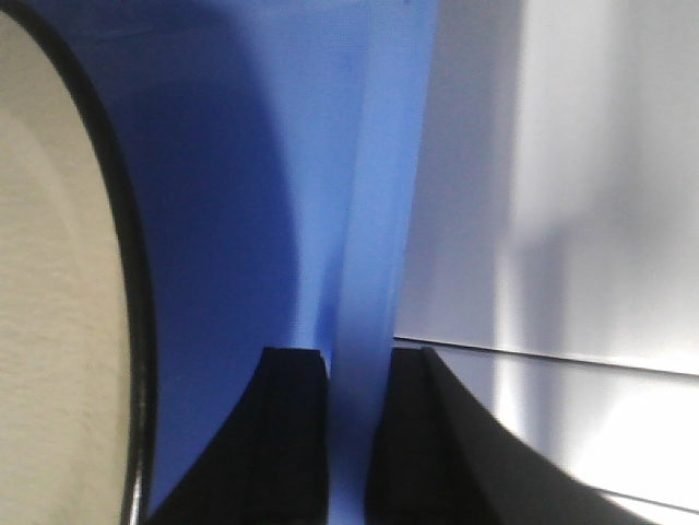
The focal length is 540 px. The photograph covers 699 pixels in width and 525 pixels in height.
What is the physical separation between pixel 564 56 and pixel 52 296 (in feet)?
0.557

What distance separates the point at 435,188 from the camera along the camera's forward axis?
0.200 m

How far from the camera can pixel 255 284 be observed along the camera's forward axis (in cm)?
17.0

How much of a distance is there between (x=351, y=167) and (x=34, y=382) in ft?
0.345

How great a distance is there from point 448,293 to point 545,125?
6.7 cm

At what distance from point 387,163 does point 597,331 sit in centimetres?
11.6

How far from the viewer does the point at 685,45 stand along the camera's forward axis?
0.518 feet

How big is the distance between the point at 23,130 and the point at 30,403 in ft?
0.246

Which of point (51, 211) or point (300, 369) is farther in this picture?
point (51, 211)

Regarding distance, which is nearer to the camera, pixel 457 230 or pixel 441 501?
pixel 441 501

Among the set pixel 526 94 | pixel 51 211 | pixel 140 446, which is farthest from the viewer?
pixel 526 94

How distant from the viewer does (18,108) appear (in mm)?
151

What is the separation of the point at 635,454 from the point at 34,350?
18.0 centimetres

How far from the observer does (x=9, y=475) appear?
0.148 m

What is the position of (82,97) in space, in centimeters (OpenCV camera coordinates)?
(-5.0, -2.8, 10.2)

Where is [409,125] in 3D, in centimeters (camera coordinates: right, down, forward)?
(1.0, -2.1, 9.3)

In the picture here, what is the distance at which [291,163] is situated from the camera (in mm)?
166

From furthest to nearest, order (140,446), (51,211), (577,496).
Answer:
(51,211) > (140,446) > (577,496)

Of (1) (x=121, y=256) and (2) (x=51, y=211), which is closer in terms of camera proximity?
(1) (x=121, y=256)

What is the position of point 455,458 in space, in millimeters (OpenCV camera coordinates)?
(14, 29, 73)

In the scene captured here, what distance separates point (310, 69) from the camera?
6.55 inches

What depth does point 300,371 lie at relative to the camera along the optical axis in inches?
3.68

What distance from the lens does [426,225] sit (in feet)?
0.665
